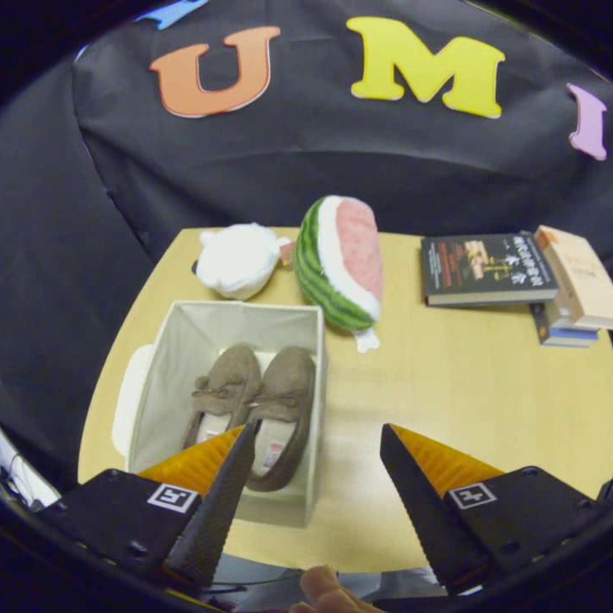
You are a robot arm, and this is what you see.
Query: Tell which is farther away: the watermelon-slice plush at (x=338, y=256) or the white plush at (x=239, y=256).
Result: the white plush
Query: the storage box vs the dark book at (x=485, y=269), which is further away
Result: the dark book
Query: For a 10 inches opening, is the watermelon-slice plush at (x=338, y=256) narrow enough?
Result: yes
